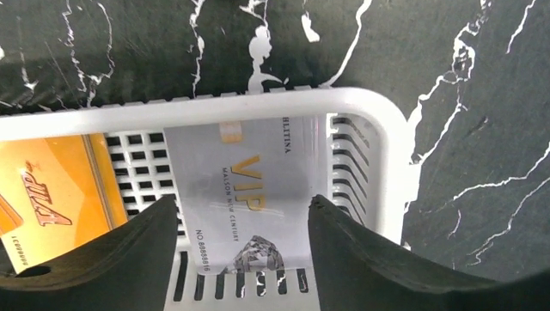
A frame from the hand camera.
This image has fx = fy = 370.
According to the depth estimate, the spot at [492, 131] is 17cm from the camera.
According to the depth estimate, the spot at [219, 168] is 15cm from the camera.
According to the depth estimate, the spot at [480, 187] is 18cm from the camera.
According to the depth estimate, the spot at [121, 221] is 16cm from the camera.
